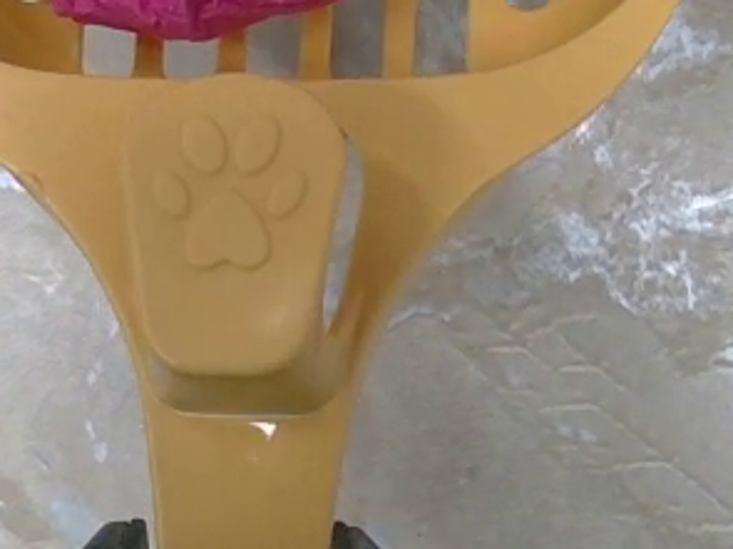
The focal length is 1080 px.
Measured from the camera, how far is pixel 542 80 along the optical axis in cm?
11.4

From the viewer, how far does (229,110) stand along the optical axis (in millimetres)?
97

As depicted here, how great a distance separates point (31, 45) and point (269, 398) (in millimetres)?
58

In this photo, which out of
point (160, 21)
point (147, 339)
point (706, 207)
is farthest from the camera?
point (706, 207)

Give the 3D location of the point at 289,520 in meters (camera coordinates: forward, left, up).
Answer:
(0.109, 0.008, -0.025)

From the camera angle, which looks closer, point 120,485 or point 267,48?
point 267,48

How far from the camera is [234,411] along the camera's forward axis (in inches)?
4.14

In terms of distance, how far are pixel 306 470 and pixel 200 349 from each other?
0.02 m

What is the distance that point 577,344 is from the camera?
0.20 meters

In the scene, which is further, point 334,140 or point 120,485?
point 120,485

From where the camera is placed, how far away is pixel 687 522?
7.76 inches

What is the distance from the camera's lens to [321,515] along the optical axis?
0.359ft

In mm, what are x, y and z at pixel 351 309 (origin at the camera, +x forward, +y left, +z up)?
(110, 2, -4)

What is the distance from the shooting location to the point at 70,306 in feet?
0.67

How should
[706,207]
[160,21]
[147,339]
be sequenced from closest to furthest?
[147,339] → [160,21] → [706,207]

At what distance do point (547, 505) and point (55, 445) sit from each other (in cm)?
9.5

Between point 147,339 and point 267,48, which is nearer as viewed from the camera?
point 147,339

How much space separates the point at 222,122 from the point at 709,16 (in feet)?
0.39

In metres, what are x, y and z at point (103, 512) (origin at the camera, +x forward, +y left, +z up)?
(0.207, 0.052, -0.047)

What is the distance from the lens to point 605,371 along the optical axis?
0.20 meters

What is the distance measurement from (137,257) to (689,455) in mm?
132

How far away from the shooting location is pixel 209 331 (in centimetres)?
9.4
